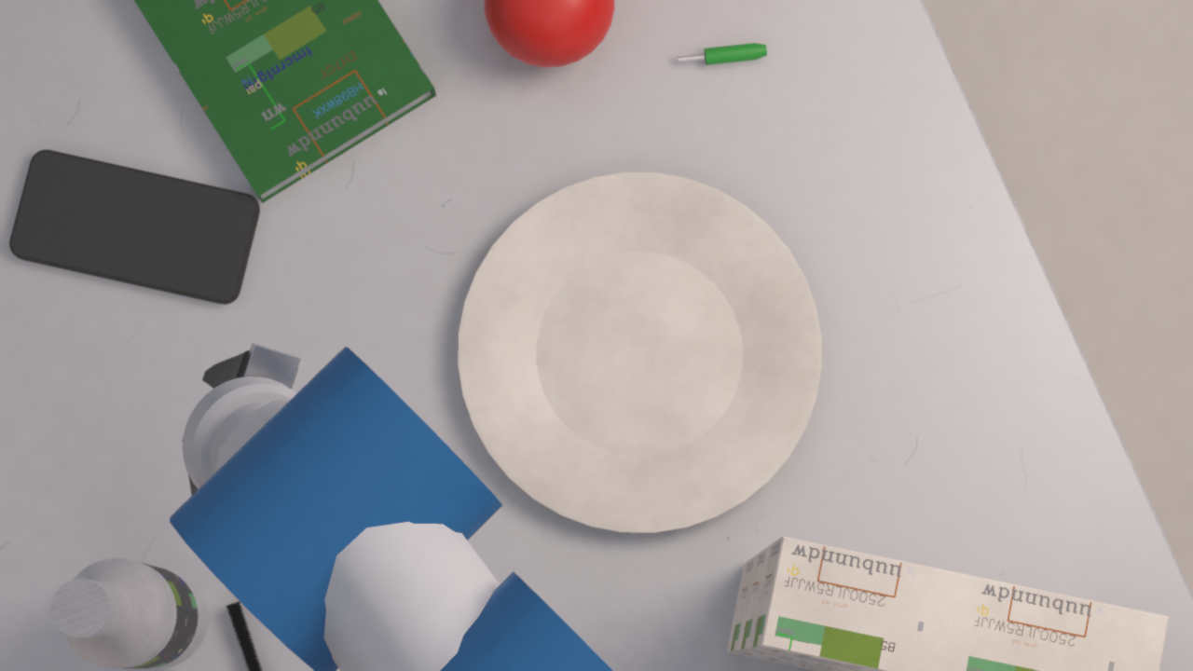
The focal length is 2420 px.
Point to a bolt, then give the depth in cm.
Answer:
(243, 636), 145.2 cm

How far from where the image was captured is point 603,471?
1.470 metres

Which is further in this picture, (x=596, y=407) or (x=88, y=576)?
(x=596, y=407)

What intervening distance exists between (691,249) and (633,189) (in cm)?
5.1

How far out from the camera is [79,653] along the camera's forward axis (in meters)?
1.321

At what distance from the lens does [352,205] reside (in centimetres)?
150.1

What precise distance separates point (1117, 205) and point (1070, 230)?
1.89 inches

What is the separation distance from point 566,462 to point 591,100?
22.9cm

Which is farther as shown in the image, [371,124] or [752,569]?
[371,124]

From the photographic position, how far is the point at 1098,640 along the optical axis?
3.871ft

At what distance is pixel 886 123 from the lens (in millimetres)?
1510

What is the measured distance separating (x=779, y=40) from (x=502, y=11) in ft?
0.598

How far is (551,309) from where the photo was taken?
4.884ft

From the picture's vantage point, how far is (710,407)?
148.1cm

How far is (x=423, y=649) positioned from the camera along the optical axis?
0.931 meters

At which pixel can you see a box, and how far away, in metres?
(924, 619), 1.181 metres

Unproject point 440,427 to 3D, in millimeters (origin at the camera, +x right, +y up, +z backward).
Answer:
(-96, -56, -1482)

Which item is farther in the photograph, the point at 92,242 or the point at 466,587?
the point at 92,242

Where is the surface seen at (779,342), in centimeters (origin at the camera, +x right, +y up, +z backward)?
(11.2, -0.4, -147.9)
